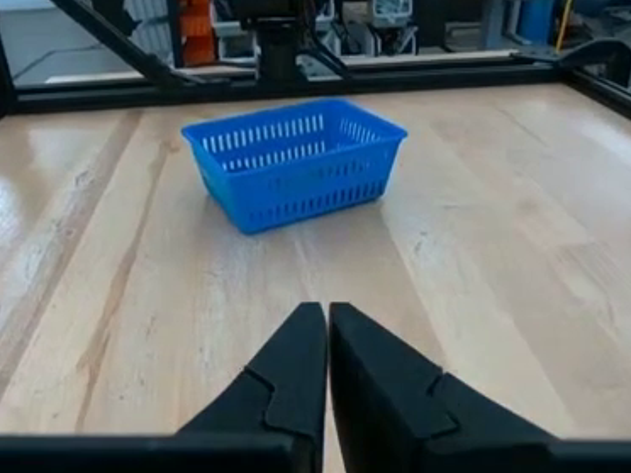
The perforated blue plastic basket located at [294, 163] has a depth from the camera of 39.5 cm.
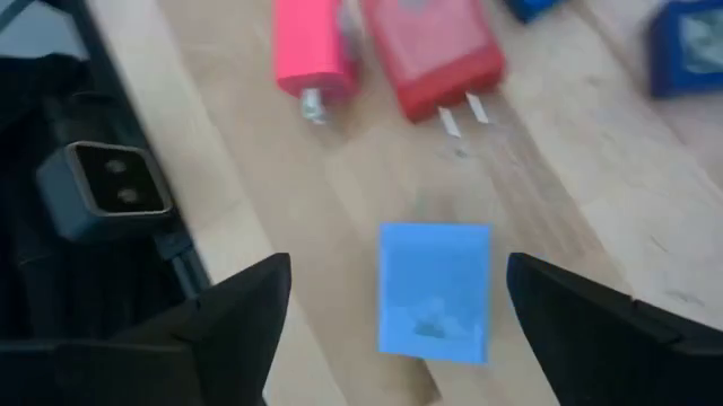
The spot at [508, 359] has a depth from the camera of 16.3 cm.
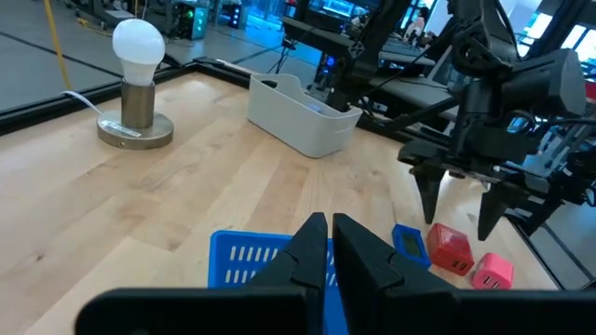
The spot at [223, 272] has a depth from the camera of 25.3 cm.
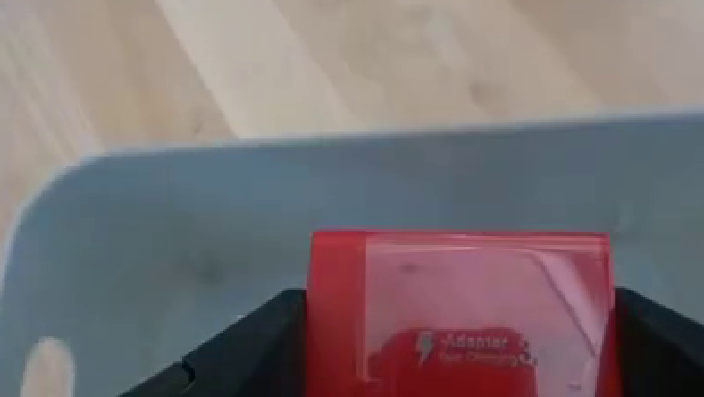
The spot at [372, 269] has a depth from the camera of 10.2 cm.
